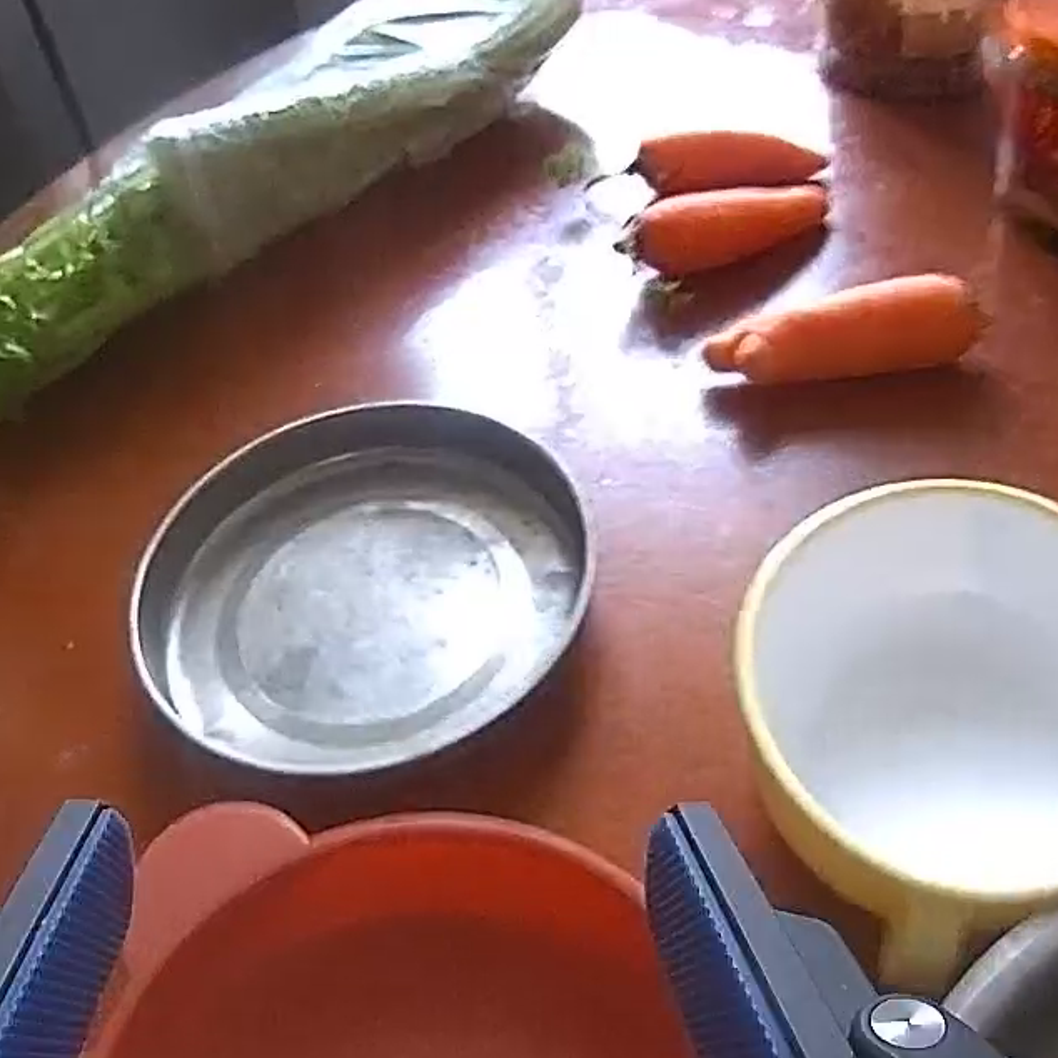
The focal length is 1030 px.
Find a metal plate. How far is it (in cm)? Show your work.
Pixel: (376, 573)
Endpoints: (132, 640), (590, 538)
Size in the image = sqrt((590 - 132)^2 + (640 - 538)^2) = 469 px
Actual size: about 14.0 cm
Depth = focal length * actual size / size in the image = 1030 * 14.0 / 469 = 30.7 cm
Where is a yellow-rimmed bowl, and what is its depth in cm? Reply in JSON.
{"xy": [968, 686], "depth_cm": 24.3}
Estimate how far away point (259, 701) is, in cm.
29.9
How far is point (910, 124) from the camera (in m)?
0.458
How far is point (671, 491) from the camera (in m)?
0.321
